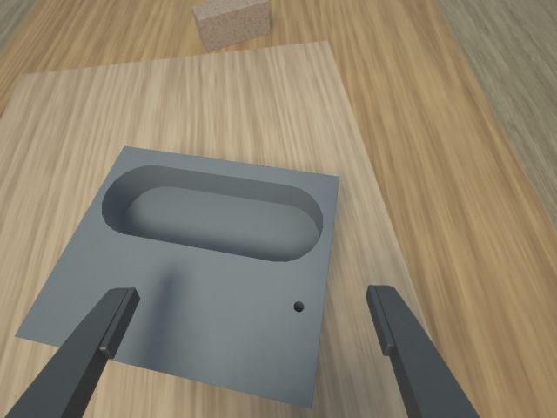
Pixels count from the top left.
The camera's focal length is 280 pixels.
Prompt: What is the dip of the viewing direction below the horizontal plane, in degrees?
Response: 62

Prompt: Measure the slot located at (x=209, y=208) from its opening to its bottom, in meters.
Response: 0.025

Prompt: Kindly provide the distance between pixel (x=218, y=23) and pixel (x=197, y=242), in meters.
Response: 0.235

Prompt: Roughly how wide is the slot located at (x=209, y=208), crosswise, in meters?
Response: 0.047

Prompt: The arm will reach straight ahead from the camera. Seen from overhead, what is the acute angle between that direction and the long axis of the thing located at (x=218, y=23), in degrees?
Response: 70

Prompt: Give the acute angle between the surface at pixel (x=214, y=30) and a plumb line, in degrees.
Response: 0

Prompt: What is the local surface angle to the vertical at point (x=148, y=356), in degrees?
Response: 90

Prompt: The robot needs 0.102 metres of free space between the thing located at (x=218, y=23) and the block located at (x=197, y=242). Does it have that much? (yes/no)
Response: Yes

